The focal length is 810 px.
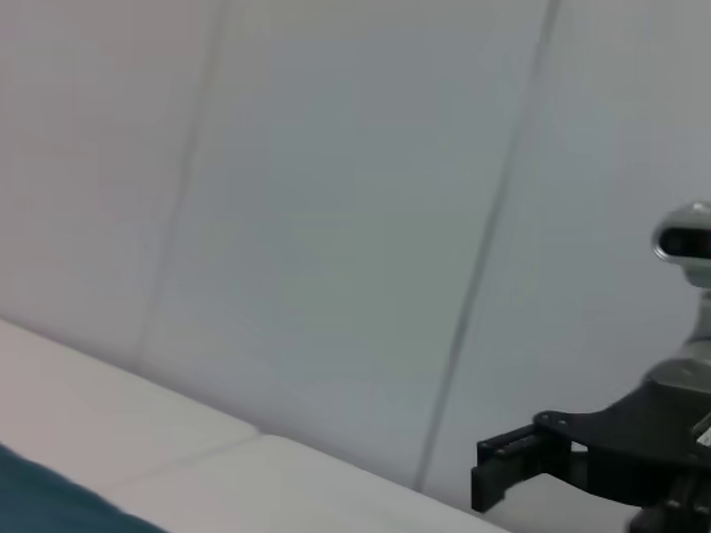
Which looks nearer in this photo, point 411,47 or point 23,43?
point 411,47

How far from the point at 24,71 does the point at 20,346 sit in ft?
1.232

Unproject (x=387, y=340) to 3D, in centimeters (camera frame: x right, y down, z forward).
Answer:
(3.6, 8.5, 91.9)

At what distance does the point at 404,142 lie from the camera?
91.7 cm

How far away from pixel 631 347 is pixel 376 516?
30.8 centimetres

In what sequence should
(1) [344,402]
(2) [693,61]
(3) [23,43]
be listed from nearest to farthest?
1. (2) [693,61]
2. (1) [344,402]
3. (3) [23,43]

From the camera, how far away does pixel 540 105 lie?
2.839 ft

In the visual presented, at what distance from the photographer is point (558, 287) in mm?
854

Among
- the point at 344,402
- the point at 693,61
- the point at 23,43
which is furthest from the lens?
the point at 23,43

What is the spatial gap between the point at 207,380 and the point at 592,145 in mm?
526

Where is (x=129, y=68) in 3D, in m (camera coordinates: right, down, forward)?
(-0.288, -0.253, 1.041)

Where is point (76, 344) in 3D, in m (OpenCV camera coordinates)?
(-0.366, 0.103, 1.060)

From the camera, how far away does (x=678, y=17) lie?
0.819 m

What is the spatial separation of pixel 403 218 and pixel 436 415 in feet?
0.733

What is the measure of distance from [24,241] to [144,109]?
0.248m

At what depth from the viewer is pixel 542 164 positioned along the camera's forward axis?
863 millimetres

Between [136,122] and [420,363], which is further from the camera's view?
[136,122]

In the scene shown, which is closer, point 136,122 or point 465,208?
point 465,208

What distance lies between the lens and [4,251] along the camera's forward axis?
110.0 centimetres

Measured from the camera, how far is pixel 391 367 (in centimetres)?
91.7

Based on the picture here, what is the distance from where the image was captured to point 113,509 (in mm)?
614

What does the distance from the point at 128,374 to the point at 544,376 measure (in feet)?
1.662

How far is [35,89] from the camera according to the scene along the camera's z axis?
3.568 feet
